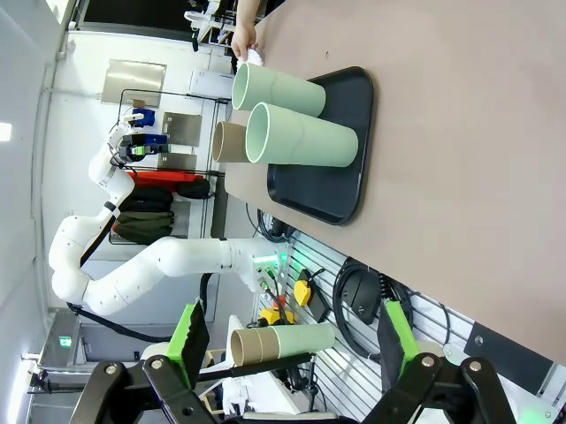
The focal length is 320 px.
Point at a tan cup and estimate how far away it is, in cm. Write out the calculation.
Location: (228, 140)
Edge pixels: (230, 123), (230, 162)
Apparent size = 162 − 123 = 39 px
True size ≈ 7.9 cm
Distance = focal length × true size ÷ apparent size = 320 × 7.9 ÷ 39 = 64.8 cm
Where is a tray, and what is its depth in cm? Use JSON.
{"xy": [325, 193], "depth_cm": 56.8}
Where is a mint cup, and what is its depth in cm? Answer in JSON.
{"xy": [258, 84], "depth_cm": 49.6}
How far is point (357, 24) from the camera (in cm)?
48.0
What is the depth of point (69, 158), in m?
3.48
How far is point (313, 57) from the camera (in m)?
0.61
